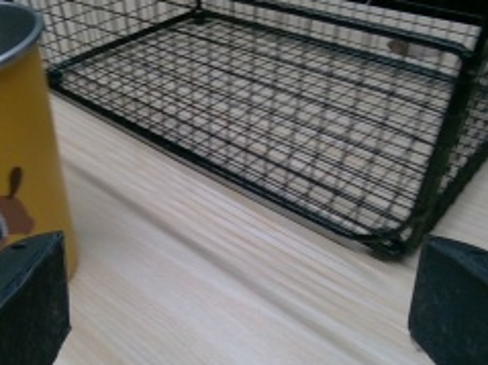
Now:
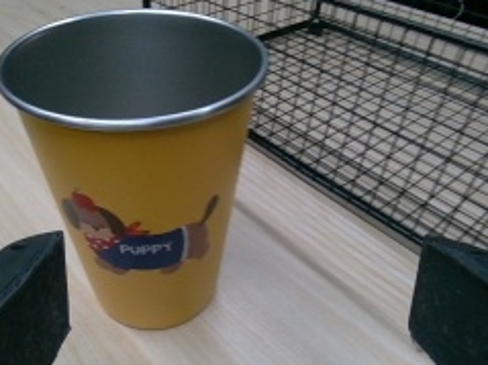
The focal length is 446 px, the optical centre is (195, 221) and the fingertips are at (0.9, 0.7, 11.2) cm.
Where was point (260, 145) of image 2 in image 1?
[132, 131]
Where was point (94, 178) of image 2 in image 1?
out of view
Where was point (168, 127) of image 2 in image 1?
out of view
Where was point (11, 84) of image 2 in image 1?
out of view
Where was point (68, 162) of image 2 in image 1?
out of view
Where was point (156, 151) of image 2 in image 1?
out of view
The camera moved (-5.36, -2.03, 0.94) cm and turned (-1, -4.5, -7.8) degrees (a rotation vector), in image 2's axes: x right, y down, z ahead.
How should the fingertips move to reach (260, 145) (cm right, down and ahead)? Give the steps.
Match in image 1: (132, 131)
Lens distortion: small
Corrected for the turn = (132, 131) rotated by (1, 4.5, 7.8) degrees = (180, 118)
Shift in x = 180 - 260 = -80 px
Pixels from centre = 180 - 195 = -15 px
Depth = (focal length * move right - pixels from centre * move ahead) / shift = (446 * (-5.36) - (-15) * 0.94) / (-80) = (-2390.56 - (-14.1)) / (-80) = -2376.46 / (-80) = 29.7 cm
Right of the camera = (x - centre x) * depth / focal length = (260 - 195) * 29.7 / 446 = 4.3 cm
Down from the camera = (y - centre y) * depth / focal length = (145 - 221) * 29.7 / 446 = -5.1 cm
From the fingertips = (right, down, depth) - fingertips = (4.3, -5.1, 29.7) - (0.9, 0.7, 11.2) = (3.4, -5.8, 18.5) cm
Is that point where the fingertips would close? no
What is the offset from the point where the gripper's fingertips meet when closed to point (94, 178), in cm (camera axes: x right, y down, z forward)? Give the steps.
Match in image 1: out of view, so can't triangulate
Depth by eye ~ 12.9 cm
Right of the camera = (x - centre x) * depth / focal length = (94 - 195) * 12.9 / 446 = -2.9 cm
Down from the camera = (y - centre y) * depth / focal length = (178 - 221) * 12.9 / 446 = -1.2 cm
From the fingertips = (right, down, depth) - fingertips = (-2.9, -1.2, 12.9) - (0.9, 0.7, 11.2) = (-3.8, -1.9, 1.7) cm
Is that point where the fingertips would close? no
